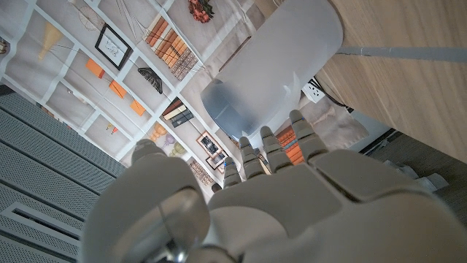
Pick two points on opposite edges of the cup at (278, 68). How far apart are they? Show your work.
True size ≈ 12.8 cm
Edges: (248, 41), (301, 89)
Apparent size = √((301 − 248)² + (89 − 41)²) = 72 px
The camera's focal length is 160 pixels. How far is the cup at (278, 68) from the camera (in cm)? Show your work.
Depth = focal length × true size / apparent size = 160 × 12.8 / 72 = 28.4 cm
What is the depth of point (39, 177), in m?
1.080
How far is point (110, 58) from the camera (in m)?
0.606
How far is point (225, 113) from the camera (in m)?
0.308
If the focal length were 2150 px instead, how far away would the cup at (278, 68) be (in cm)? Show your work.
Depth = focal length × true size / apparent size = 2150 × 12.8 / 72 = 382.2 cm
